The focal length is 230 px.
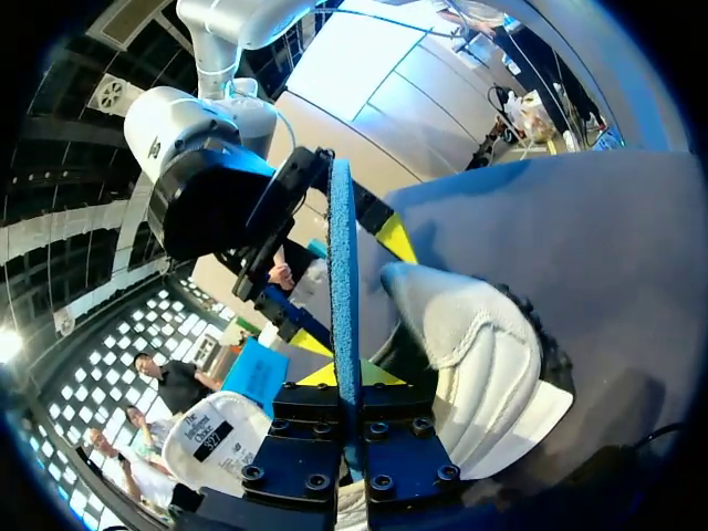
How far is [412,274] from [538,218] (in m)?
0.180

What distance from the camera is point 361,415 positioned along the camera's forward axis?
7.1 cm

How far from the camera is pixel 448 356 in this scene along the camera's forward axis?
76mm

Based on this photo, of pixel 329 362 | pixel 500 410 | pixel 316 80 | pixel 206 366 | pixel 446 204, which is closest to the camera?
pixel 500 410

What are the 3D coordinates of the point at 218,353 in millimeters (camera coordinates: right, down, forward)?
(-2081, 1285, 3050)

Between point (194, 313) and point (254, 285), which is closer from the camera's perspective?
point (254, 285)

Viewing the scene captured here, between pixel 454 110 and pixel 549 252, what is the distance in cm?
240.6

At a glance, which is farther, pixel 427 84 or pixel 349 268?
pixel 427 84

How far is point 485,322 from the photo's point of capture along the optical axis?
7.8 cm

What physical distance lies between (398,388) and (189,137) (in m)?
0.221

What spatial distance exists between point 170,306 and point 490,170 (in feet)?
22.859

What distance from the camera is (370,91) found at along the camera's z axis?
134.9 centimetres

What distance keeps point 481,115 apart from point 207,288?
141.46 inches

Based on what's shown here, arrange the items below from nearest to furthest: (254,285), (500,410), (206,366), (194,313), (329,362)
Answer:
(500,410), (254,285), (329,362), (206,366), (194,313)

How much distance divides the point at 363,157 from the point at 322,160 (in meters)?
1.934

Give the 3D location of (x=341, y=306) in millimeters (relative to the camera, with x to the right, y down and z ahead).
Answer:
(-3, 11, 73)

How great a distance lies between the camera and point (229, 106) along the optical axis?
21.9cm

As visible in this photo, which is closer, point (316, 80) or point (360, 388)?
point (360, 388)

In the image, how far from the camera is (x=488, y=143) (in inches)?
73.42

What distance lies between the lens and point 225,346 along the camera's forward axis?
3175mm

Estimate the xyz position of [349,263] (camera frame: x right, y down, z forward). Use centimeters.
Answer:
(-0.1, -0.2, 7.4)

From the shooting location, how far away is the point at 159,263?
17.589ft

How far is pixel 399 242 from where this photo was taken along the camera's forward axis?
0.137 m
